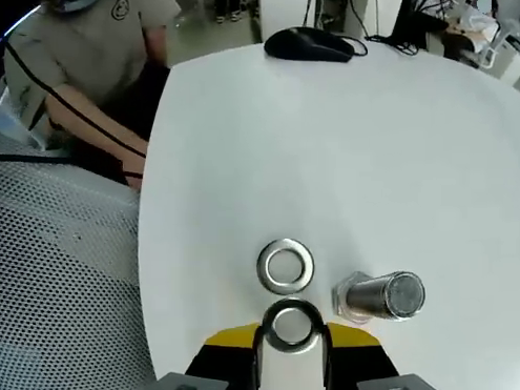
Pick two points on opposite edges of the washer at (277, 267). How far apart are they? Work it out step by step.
True span ≈ 3.6 cm
Edges: (257, 267), (313, 267)
Span in pixels = 313 − 257 = 56 px
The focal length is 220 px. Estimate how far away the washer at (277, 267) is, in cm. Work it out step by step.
Depth = focal length × true span ÷ span in pixels = 220 × 3.6 ÷ 56 = 14.1 cm
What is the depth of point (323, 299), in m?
0.135
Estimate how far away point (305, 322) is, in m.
0.130
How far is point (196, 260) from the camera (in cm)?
14.6
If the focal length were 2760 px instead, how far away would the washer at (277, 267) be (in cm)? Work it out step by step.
Depth = focal length × true span ÷ span in pixels = 2760 × 3.6 ÷ 56 = 177.4 cm
